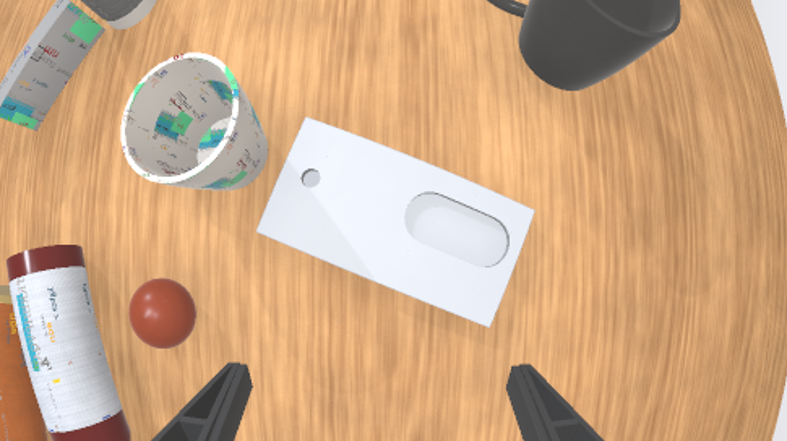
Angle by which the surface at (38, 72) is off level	90°
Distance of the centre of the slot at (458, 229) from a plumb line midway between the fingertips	6.7 cm
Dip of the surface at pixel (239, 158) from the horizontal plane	85°
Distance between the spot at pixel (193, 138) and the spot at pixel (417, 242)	15.1 cm
